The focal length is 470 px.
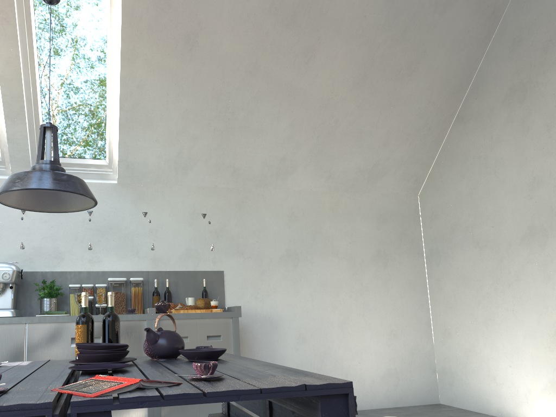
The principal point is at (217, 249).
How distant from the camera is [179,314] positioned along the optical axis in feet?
13.5

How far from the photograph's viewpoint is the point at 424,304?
17.6ft

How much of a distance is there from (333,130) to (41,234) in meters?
3.07

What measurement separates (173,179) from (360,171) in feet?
6.74

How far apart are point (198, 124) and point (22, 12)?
1691mm

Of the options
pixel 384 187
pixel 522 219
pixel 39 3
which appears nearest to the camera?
pixel 39 3

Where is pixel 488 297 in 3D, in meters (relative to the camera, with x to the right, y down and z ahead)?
(2.59, 0.46, 4.57)

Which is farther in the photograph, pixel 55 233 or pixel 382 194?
pixel 382 194

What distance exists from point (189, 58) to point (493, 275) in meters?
3.44

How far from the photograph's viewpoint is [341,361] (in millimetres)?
5021

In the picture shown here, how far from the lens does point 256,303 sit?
16.0 feet

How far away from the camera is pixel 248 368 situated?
1770 mm

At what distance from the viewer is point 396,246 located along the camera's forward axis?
213 inches

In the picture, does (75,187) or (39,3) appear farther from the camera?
(39,3)

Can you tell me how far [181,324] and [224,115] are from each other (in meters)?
1.99

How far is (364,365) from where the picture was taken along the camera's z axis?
16.7 feet

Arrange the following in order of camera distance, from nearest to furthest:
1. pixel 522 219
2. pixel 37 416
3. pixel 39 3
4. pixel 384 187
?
pixel 37 416
pixel 39 3
pixel 522 219
pixel 384 187

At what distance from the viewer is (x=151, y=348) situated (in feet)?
7.62

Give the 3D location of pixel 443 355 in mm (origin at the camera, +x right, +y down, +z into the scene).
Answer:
(2433, 1167, 5184)

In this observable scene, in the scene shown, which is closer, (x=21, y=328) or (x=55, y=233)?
(x=21, y=328)

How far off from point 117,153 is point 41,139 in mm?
2567

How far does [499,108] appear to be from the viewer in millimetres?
4446

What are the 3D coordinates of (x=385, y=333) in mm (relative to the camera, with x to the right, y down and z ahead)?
(1807, 921, 5201)
